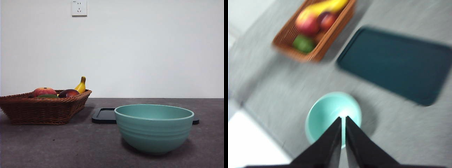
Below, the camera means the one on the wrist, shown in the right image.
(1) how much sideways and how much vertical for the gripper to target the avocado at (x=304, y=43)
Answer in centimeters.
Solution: Getting the TCP in line with the avocado at (x=304, y=43) takes 12 centimeters left and 1 centimeter up.
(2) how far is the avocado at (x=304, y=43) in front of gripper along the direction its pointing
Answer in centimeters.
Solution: For the fingertips to be even with the avocado at (x=304, y=43), the arm must advance 38 centimeters.
